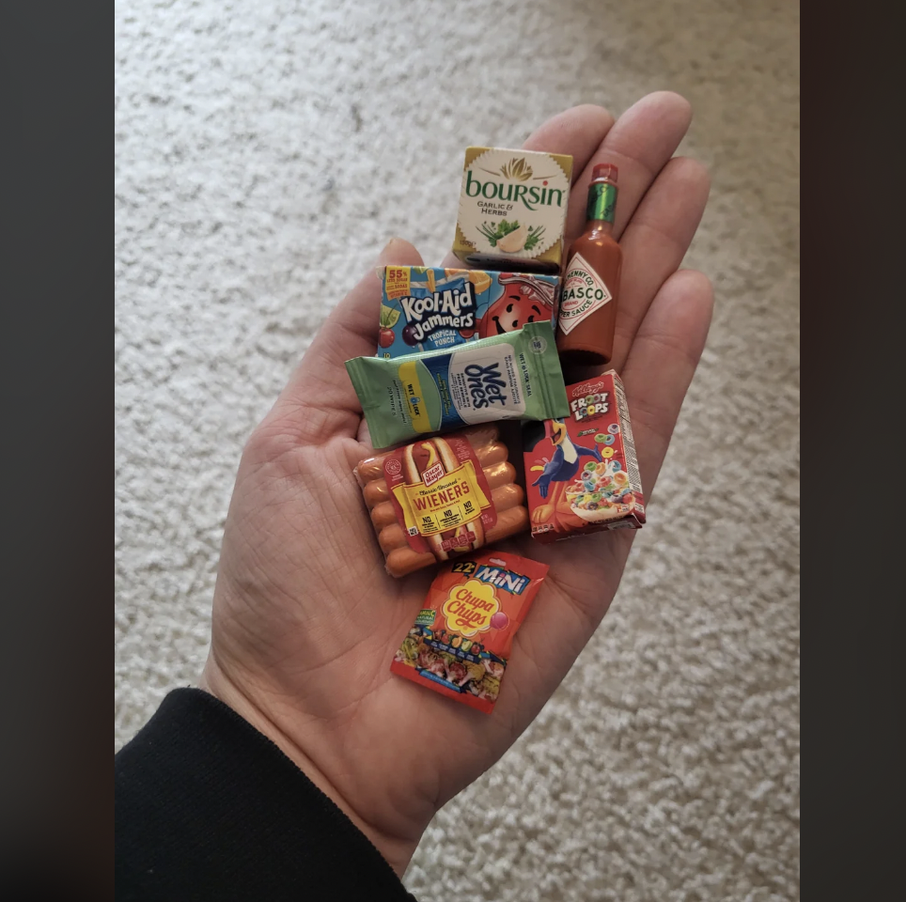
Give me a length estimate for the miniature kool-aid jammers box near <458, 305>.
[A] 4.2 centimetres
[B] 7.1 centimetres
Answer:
A
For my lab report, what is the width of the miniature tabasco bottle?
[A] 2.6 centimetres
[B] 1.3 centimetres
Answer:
B
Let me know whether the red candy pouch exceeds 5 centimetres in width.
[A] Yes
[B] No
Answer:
B
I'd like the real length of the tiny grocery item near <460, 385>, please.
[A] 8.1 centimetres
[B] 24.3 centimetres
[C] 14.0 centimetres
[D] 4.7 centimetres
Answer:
D
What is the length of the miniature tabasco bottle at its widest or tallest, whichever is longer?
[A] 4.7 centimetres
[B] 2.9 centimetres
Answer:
A
